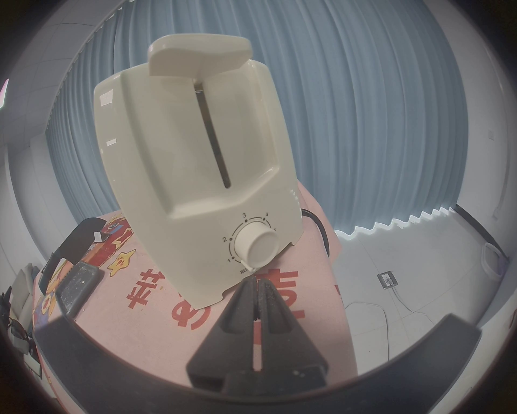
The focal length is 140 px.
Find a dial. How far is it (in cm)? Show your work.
Position in the image: (255, 245)
Endpoints: (239, 256), (275, 232)
Apparent size = √((275 - 239)² + (256 - 232)²) = 43 px
Real size ≈ 2.7 cm
Depth = focal length × real size / apparent size = 140 × 2.7 / 43 = 8.8 cm
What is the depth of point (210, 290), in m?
0.087
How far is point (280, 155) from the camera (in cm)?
9.5
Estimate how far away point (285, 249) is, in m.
0.132
